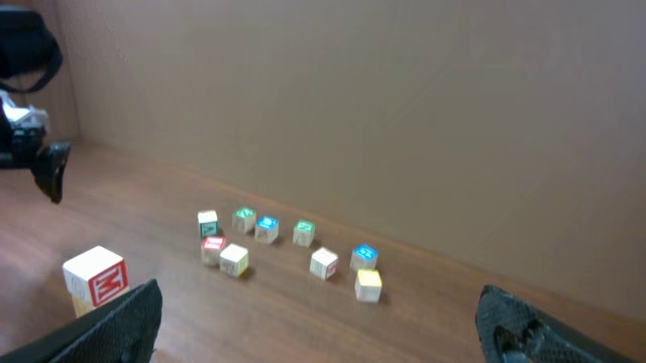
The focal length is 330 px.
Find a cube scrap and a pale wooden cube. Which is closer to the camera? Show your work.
Cube scrap: at (267, 222), depth ≈ 56.2 cm
Pale wooden cube: at (234, 256), depth ≈ 47.1 cm
Comparison: 47.1 < 56.2
Closer to the camera: pale wooden cube
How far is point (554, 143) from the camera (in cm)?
46.2
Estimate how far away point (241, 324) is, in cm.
40.0
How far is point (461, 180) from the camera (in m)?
0.533
